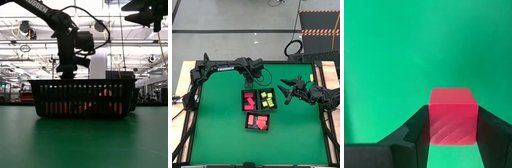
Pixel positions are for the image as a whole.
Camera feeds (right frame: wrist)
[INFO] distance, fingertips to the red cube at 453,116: 0.9 inches
